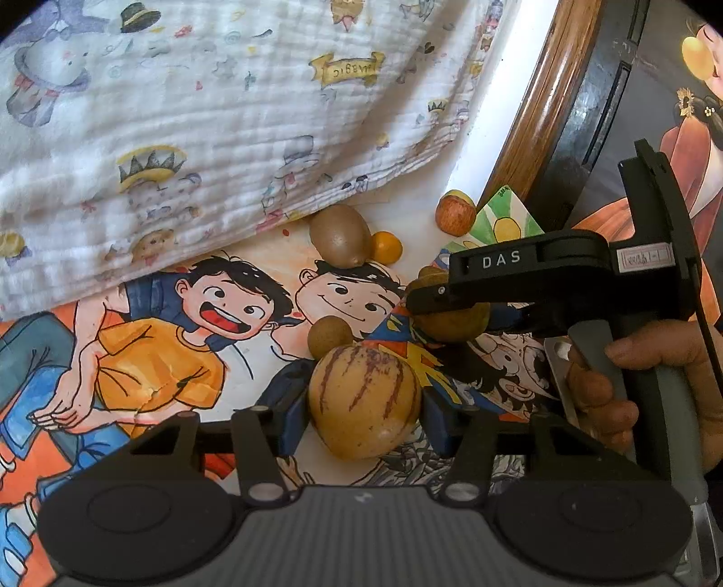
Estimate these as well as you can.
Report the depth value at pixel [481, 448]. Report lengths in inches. Around 3.0 in.
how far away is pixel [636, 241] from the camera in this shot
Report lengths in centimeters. About 11.5 cm.
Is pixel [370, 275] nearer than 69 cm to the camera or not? yes
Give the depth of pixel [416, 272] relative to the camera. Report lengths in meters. The camera is 0.334 m from pixel [416, 272].
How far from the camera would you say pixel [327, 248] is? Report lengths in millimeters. I'd estimate 273 mm.
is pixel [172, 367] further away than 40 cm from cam no
